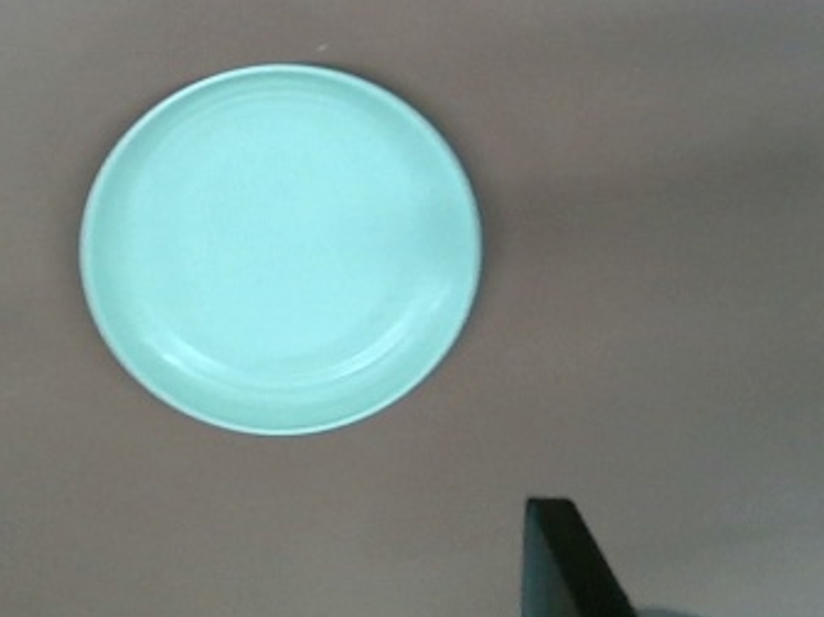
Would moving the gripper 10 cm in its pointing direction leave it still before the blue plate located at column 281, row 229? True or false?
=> True
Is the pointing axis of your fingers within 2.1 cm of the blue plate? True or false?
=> True
